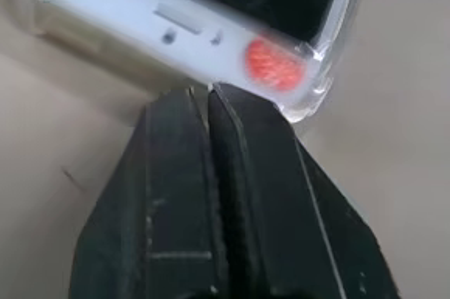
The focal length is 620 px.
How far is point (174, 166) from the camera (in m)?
0.074
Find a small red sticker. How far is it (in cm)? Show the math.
Pixel: (275, 68)
Edges: (246, 53), (300, 80)
Span in pixels = sqrt((300 - 246)**2 + (80 - 53)**2) = 60 px
Physical span ~ 1.1 cm
Distance from the camera = focal length * physical span / span in pixels = 620 * 1.1 / 60 = 11.4 cm
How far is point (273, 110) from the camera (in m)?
0.090
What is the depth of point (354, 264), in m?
0.060
